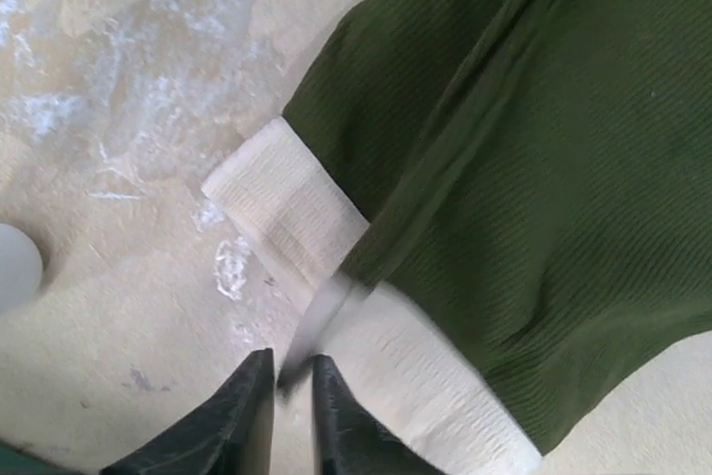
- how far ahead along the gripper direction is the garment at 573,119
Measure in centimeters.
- 5.9 cm from the fingertips.
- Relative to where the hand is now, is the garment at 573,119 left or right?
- It's right for the garment at 573,119.
